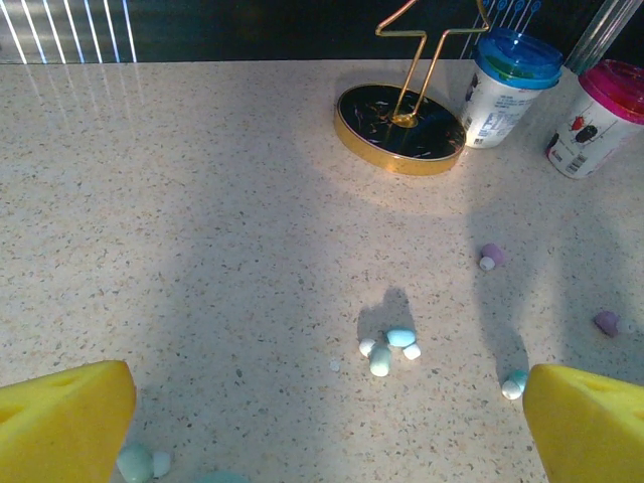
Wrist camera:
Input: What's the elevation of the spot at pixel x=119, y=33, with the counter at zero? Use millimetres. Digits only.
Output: 32
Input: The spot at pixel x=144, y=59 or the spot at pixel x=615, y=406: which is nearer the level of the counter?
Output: spot at pixel x=144, y=59
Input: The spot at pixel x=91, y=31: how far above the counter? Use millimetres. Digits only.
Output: 34
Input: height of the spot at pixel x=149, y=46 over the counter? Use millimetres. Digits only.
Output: 18
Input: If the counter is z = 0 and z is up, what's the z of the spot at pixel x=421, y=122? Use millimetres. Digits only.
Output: 21
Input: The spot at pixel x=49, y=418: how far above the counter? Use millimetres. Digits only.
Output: 176
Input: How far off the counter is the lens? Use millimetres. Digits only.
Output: 254
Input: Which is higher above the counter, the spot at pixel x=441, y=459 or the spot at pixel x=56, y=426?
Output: spot at pixel x=56, y=426
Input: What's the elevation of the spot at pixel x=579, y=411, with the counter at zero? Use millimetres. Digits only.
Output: 186
